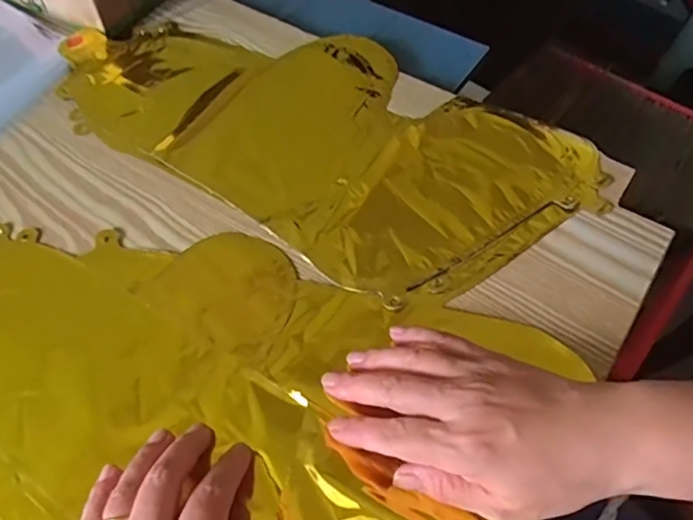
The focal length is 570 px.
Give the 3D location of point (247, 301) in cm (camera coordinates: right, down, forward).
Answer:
(-6.6, 2.8, 37.7)

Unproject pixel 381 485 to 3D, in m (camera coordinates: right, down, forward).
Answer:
(0.019, 0.124, 0.311)

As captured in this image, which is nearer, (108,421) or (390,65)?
(108,421)

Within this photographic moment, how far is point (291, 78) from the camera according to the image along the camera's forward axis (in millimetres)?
496

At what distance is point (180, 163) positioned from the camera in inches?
17.70

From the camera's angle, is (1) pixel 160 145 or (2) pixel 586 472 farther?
(1) pixel 160 145

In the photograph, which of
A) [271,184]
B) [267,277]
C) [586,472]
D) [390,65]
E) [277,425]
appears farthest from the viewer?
[390,65]

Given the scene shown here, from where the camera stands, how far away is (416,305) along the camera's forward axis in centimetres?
37.4

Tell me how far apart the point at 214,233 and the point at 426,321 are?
16.5cm

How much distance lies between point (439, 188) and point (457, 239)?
45 millimetres

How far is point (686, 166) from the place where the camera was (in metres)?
0.796

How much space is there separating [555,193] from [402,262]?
13.1 cm

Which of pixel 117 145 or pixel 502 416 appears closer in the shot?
pixel 502 416

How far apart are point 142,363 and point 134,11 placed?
14.09 inches

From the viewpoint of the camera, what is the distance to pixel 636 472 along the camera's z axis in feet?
0.882

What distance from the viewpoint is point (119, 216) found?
42.4 centimetres

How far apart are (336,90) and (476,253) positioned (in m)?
0.194

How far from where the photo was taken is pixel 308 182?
425 millimetres

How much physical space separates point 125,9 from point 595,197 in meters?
0.445

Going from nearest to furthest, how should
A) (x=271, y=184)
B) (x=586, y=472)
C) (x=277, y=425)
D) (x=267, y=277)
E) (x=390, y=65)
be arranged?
1. (x=586, y=472)
2. (x=277, y=425)
3. (x=267, y=277)
4. (x=271, y=184)
5. (x=390, y=65)

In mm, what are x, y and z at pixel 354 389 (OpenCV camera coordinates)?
(5, 73, 321)

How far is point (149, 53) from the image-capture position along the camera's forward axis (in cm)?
52.6

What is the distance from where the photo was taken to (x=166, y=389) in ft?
1.136
